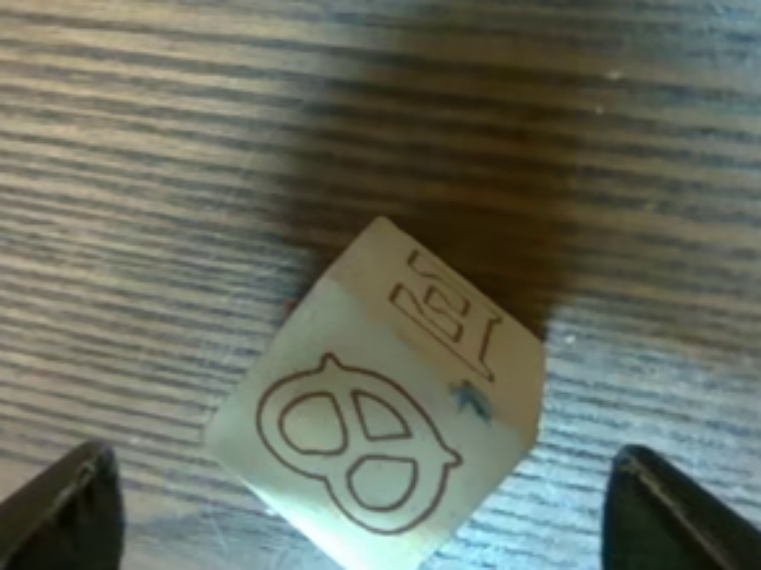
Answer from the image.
The width of the block seen at (375, 427) is 29 millimeters.
From the viewpoint of this photo, the block seen at (375, 427) is 94 millimeters away.
